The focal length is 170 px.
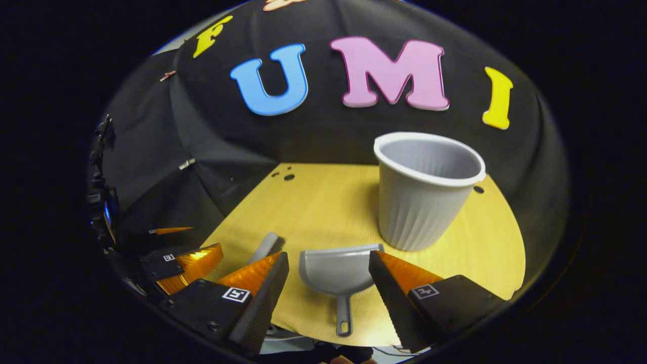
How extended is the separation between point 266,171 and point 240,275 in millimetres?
862

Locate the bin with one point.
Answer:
[424, 189]

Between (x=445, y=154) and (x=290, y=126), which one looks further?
(x=290, y=126)

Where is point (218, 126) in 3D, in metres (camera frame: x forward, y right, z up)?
(0.668, -0.566, 0.364)

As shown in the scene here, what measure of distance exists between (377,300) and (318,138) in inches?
27.12

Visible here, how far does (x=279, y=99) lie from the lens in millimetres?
532

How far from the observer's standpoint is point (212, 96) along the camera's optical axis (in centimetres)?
53.2

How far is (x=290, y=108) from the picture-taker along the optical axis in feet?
1.842

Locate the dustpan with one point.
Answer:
(337, 273)

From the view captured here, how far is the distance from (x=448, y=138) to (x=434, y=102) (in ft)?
0.580

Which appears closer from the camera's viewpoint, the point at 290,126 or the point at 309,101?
the point at 309,101

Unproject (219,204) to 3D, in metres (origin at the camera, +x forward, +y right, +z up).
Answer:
(0.874, -0.676, -0.134)

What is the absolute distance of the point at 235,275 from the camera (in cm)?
9.0

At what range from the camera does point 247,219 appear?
608 millimetres

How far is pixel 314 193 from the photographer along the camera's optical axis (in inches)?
26.28

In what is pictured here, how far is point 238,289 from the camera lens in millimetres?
67

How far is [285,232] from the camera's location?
52.3 centimetres

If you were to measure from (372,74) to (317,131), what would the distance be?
1.140 feet

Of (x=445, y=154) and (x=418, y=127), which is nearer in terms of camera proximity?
(x=445, y=154)
